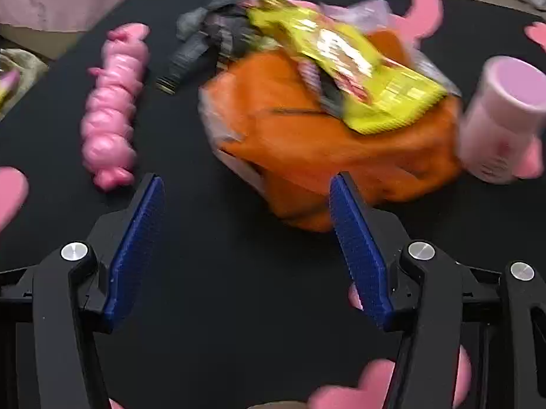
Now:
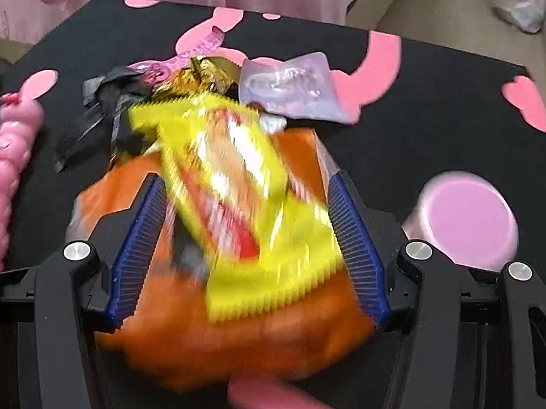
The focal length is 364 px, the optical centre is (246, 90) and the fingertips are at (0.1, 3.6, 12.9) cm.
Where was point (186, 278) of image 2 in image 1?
[327, 114]
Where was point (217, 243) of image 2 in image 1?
[346, 90]
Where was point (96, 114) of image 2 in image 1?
[197, 43]
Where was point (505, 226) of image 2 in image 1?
out of view
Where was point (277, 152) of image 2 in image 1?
[372, 44]
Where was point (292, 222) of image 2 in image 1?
[393, 82]
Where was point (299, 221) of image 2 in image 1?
[399, 81]
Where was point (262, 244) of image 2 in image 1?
[374, 96]
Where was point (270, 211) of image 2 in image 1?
[374, 77]
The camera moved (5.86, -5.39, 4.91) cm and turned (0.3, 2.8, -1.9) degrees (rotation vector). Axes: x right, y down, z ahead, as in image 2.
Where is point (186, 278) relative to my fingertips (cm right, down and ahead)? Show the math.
Same point in image 1: (327, 114)
Lens distortion: too large to triangulate
Estimated depth ≈ 12.6 cm
Right of the camera ≈ -2.3 cm
Down from the camera ≈ 7.3 cm
Offset = (right, down, depth) - fingertips = (-2.3, 7.3, 12.6) - (0.1, 3.6, 12.9) = (-2.4, 3.7, -0.3) cm
Between the fingers? no
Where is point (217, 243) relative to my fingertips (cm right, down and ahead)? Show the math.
Same point in image 1: (346, 90)
Lens distortion: small
Corrected for the turn = (346, 90) rotated by (-0.3, -2.8, 1.9) degrees = (327, 95)
Disparity in y = 95 - 243 = -148 px
Pixels from centre = 95 - 90 = 5 px
Depth = (focal length · move down - pixels from centre · move ahead) / disparity = (364 · (-5.39) - 5 · 4.91) / (-148) = (-1961.96 - 24.55) / (-148) = -1986.51 / (-148) = 13.4 cm
Right of the camera ≈ -1.1 cm
Down from the camera ≈ 6.0 cm
Offset = (right, down, depth) - fingertips = (-1.1, 6.0, 13.4) - (0.1, 3.6, 12.9) = (-1.2, 2.4, 0.5) cm
Between the fingers? no
